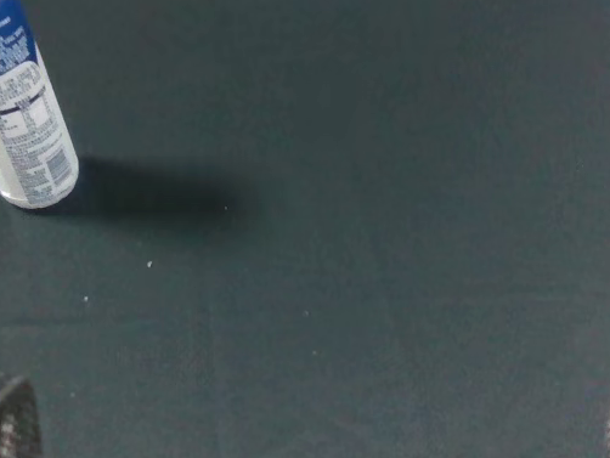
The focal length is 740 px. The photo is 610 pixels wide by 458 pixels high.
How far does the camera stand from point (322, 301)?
1.382 feet

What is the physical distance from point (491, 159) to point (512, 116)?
0.156 ft

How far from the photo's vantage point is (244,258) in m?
0.438

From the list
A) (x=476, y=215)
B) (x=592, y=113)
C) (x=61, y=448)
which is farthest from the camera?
(x=592, y=113)

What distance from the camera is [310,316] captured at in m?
0.415

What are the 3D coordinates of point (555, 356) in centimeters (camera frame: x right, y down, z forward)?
(13.5, 6.9, 40.5)

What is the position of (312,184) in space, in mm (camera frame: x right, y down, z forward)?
(5, -29, 476)

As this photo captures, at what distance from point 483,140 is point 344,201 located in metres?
0.111

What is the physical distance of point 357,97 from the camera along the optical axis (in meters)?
0.528

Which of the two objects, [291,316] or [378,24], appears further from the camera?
[378,24]

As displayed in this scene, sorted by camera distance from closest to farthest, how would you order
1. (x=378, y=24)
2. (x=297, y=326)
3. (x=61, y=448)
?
1. (x=61, y=448)
2. (x=297, y=326)
3. (x=378, y=24)

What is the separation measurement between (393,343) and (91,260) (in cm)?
18.0

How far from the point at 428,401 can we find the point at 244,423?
95 millimetres

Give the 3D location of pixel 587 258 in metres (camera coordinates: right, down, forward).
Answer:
(0.168, 0.017, 0.446)

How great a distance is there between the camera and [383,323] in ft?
1.359

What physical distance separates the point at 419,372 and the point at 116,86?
295 mm

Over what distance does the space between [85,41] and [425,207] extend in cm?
28.7

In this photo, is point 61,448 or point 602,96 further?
point 602,96

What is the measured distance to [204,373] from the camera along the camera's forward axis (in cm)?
39.2

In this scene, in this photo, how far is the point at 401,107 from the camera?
52.3cm

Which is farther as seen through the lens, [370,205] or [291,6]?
[291,6]

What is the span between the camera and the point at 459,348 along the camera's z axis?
0.406 metres

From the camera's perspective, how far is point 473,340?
1.343 feet
